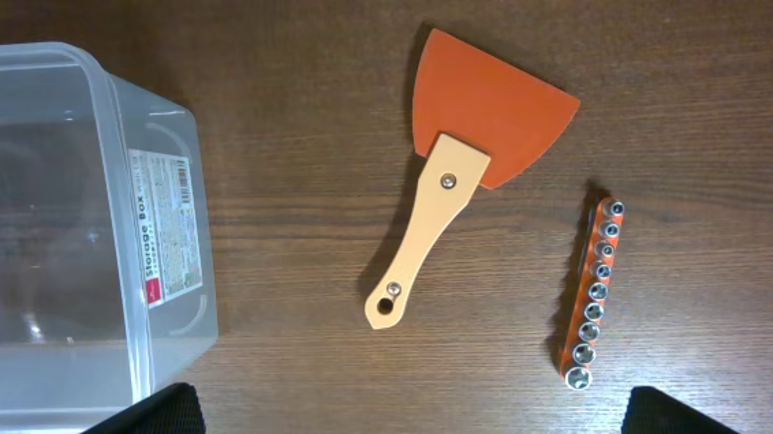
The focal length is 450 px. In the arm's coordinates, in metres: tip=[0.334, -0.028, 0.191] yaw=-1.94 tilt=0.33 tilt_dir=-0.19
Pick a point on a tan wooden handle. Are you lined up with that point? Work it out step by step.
Tan wooden handle: at (454, 171)
Where the gripper would land: (428, 266)
Error right in the image ≈ 0.015 m
Error up in the image ≈ 0.061 m
Image right, in the arm's axes = (cos(yaw), sin(yaw)) = (cos(-1.94), sin(-1.94)) = (-0.361, -0.933)
Image up, in the arm's axes = (-sin(yaw), cos(yaw)) = (0.933, -0.361)
Move = error right · image right + error up · image up = 0.015 · (-0.361, -0.933) + 0.061 · (0.933, -0.361) = (0.051, -0.036) m
New position = tip + move = (0.334, -0.028) + (0.051, -0.036) = (0.385, -0.064) m
Length of the move = √(0.051² + (-0.036)²) = 0.062 m
Lined up (within 0.02 m)? 0.062 ≥ 0.02, so no
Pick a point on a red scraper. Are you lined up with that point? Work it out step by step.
Red scraper: at (492, 115)
Where the gripper would land: (428, 266)
Error right in the image ≈ 0.037 m
Error up in the image ≈ 0.096 m
Image right, in the arm's axes = (cos(yaw), sin(yaw)) = (cos(-1.94), sin(-1.94)) = (-0.361, -0.933)
Image up, in the arm's axes = (-sin(yaw), cos(yaw)) = (0.933, -0.361)
Move = error right · image right + error up · image up = 0.037 · (-0.361, -0.933) + 0.096 · (0.933, -0.361) = (0.076, -0.069) m
New position = tip + move = (0.334, -0.028) + (0.076, -0.069) = (0.410, -0.097) m
Length of the move = √(0.076² + (-0.069)²) = 0.103 m
Lined up (within 0.02 m)? 0.103 ≥ 0.02, so no
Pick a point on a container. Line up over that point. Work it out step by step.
Container: at (94, 280)
Where the gripper would land: (428, 266)
Error right in the image ≈ -0.240 m
Error up in the image ≈ -0.015 m
Image right, in the arm's axes = (cos(yaw), sin(yaw)) = (cos(-1.94), sin(-1.94)) = (-0.361, -0.933)
Image up, in the arm's axes = (-sin(yaw), cos(yaw)) = (0.933, -0.361)
Move = error right · image right + error up · image up = -0.240 · (-0.361, -0.933) + (-0.015) · (0.933, -0.361) = (0.073, 0.229) m
New position = tip + move = (0.334, -0.028) + (0.073, 0.229) = (0.407, 0.201) m
Length of the move = √(0.073² + 0.229²) = 0.240 m
Lined up before moving (within 0.02 m)? 0.240 ≥ 0.02, so no
